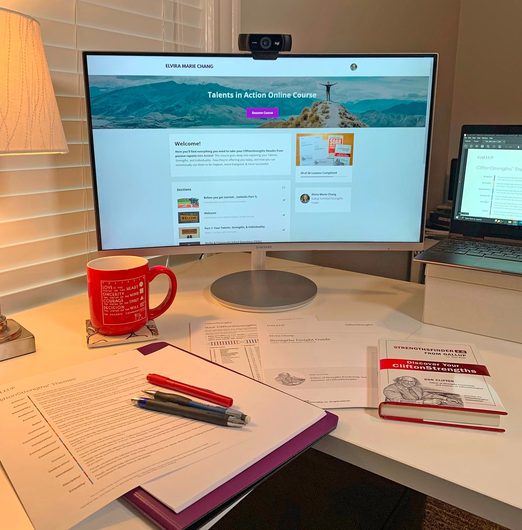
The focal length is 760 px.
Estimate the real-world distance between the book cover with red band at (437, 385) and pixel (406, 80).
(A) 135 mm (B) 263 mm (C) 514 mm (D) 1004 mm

C

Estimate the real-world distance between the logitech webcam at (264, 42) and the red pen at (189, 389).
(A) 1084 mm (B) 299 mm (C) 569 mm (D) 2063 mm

C

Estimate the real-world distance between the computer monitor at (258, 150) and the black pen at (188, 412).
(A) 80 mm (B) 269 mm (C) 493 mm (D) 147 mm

C

